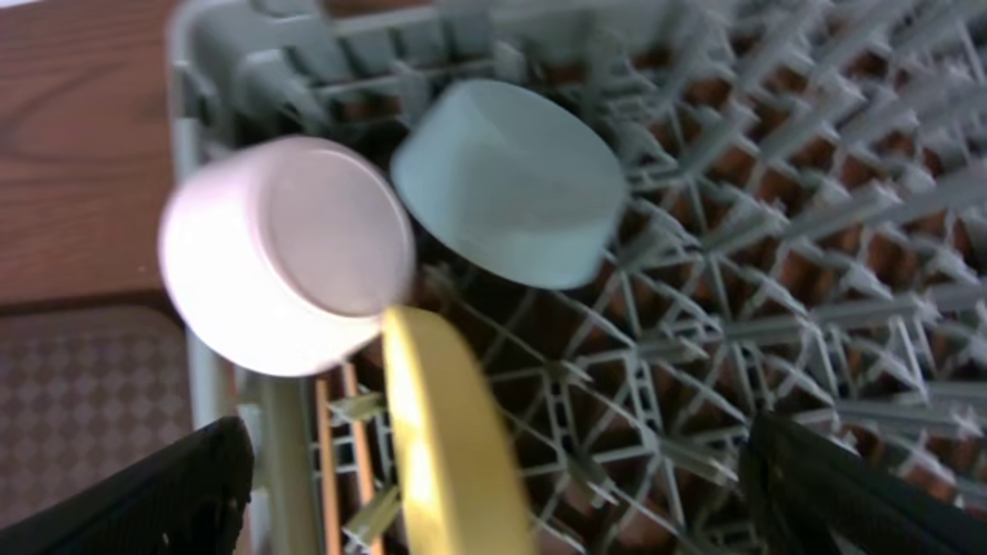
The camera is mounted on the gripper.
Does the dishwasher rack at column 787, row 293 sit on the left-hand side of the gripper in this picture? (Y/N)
N
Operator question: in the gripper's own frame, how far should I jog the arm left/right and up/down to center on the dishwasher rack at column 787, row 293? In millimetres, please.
177 right and 62 down
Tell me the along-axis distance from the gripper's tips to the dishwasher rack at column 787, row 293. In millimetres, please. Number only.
196
